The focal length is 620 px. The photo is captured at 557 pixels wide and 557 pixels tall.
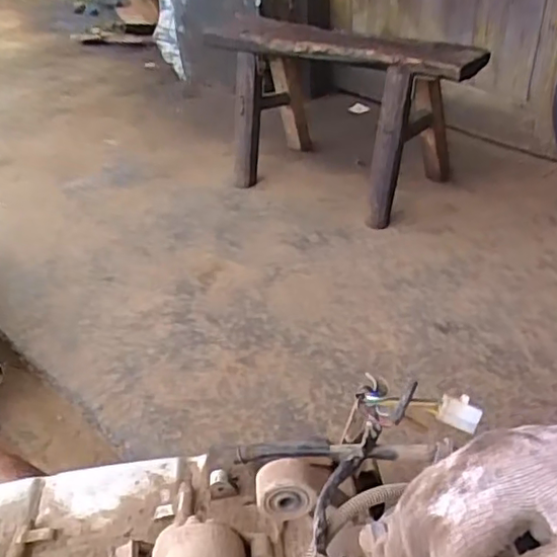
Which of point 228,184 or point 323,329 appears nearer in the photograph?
point 323,329

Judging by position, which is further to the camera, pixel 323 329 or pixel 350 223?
pixel 350 223

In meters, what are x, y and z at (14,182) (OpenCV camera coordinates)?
(-0.572, -0.207, 1.387)

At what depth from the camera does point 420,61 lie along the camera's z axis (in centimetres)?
95.3

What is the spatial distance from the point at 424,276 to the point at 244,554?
2.083 ft

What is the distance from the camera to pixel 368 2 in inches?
58.54

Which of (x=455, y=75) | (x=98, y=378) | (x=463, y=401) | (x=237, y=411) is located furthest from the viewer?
(x=455, y=75)

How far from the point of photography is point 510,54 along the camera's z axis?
1.249 meters

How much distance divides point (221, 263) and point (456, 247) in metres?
0.393

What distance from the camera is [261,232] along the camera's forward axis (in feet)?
3.623

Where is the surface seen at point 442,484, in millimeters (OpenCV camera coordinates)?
(85, 107, 314)

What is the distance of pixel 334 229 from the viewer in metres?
1.092

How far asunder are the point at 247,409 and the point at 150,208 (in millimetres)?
592

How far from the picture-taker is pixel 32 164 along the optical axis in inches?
58.75

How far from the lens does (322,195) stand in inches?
47.10

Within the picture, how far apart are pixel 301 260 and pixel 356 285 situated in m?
0.121

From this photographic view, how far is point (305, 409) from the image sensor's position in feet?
2.391

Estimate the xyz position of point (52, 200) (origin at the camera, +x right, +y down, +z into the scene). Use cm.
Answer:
(-45.4, -15.7, 127.8)

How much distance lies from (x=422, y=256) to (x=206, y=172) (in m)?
0.541

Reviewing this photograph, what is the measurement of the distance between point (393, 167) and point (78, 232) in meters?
0.577

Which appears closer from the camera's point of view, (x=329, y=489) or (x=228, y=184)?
(x=329, y=489)

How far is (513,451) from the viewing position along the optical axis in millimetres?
297

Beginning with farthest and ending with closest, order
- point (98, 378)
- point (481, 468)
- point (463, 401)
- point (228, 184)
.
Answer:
point (228, 184) > point (98, 378) > point (463, 401) > point (481, 468)
